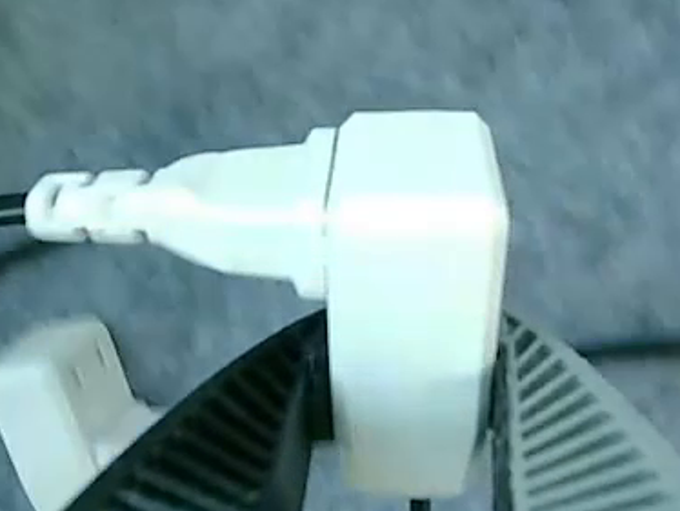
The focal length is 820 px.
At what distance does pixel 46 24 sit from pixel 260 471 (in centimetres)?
14.0

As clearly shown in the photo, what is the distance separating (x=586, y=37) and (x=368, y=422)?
101 millimetres

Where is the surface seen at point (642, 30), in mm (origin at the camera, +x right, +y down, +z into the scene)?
(65, -48, 170)

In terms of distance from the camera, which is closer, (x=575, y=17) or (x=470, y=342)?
(x=470, y=342)

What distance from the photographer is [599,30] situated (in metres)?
0.17

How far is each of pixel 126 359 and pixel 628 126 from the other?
5.55 inches

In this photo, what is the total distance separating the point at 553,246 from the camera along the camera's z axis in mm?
190

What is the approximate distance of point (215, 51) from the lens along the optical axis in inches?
7.53

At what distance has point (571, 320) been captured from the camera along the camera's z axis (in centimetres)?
19.5

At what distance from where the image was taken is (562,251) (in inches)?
7.49

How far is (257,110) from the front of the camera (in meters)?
0.19

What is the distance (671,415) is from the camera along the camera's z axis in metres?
0.20

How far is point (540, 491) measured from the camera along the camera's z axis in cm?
9.1

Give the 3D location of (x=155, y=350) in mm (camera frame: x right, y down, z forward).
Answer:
(-48, 25, 222)

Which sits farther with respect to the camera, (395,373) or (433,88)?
(433,88)

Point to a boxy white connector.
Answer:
(417,242)

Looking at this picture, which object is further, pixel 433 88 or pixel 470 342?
pixel 433 88

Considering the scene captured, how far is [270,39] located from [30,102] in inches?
2.48
